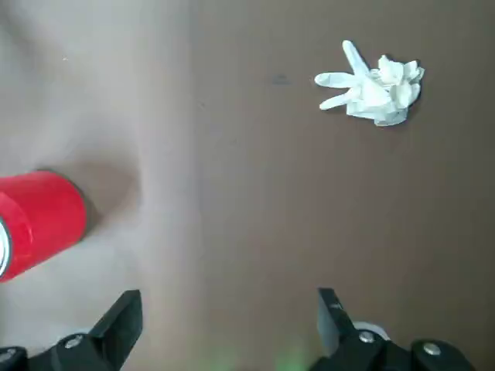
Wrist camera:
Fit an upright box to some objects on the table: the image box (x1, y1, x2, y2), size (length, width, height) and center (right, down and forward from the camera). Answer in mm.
- white glove: [315, 40, 425, 126]; [196, 135, 38]; [239, -197, 582] mm

